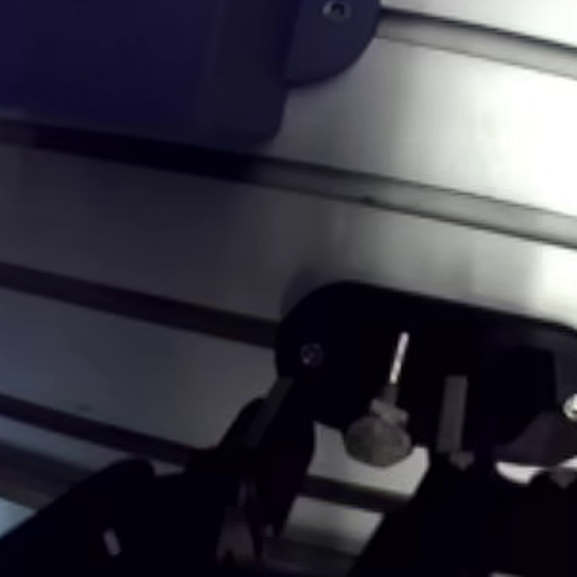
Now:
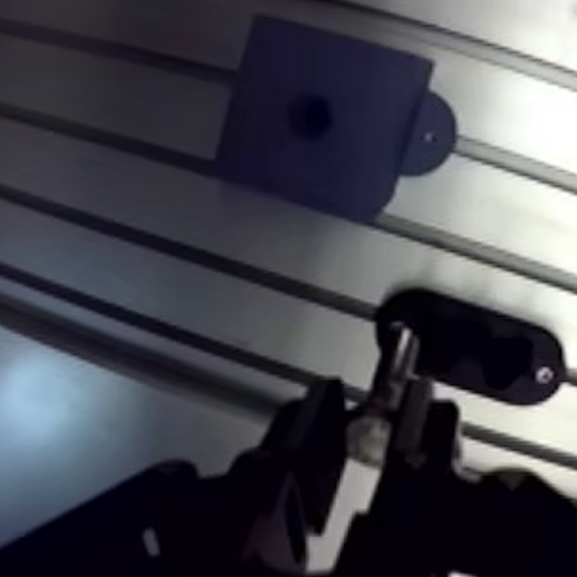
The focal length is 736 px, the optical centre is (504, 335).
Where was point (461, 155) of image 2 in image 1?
[392, 41]
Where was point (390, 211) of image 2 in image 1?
[282, 152]
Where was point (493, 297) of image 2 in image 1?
[474, 283]
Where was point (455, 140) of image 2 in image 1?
[380, 17]
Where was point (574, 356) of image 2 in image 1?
out of view
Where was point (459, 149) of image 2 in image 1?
[388, 33]
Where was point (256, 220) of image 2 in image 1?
[76, 202]
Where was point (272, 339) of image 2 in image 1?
[122, 395]
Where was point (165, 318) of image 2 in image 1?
out of view
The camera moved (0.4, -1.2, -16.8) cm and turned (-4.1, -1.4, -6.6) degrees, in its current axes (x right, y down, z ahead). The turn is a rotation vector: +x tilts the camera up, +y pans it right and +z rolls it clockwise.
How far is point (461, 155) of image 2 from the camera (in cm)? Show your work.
In image 1: (392, 41)
Lens distortion: too large to triangulate
Estimated depth ≈ 36.3 cm
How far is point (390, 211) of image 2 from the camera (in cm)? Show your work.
In image 1: (282, 152)
Lens distortion: too large to triangulate
Estimated depth ≈ 37.1 cm
